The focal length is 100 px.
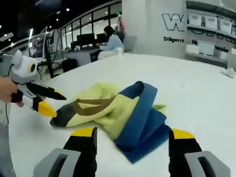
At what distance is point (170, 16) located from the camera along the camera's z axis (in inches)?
68.53

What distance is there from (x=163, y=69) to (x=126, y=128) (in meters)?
0.48

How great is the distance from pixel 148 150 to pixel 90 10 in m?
5.12

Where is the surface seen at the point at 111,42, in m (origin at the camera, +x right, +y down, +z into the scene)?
(-0.166, -0.970, 1.975)

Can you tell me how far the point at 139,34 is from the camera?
227.0cm

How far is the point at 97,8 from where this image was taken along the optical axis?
326.6 centimetres

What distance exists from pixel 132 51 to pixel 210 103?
81.24 inches

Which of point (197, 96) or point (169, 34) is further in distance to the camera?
point (169, 34)

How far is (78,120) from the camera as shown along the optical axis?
0.701ft

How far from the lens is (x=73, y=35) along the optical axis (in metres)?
5.01

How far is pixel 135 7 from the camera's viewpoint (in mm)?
1938

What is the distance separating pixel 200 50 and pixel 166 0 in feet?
5.03

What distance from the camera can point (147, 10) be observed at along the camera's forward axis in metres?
1.89

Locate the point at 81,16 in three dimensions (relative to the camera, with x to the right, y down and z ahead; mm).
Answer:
(-2010, -3606, 3962)

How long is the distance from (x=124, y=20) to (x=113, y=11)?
4.554ft

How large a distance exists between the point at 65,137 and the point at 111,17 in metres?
4.16

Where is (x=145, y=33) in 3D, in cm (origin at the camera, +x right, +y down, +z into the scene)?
(66.6, -136.9, 218.2)

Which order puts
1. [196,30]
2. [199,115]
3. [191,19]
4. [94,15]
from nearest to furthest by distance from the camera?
[199,115] < [191,19] < [196,30] < [94,15]

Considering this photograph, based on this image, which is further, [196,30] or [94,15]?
[94,15]

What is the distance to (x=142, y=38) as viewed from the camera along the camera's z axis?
228.7cm

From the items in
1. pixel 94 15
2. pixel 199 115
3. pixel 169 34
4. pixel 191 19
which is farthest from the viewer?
pixel 94 15

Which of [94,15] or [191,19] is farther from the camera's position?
[94,15]

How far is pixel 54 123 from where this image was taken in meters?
0.22
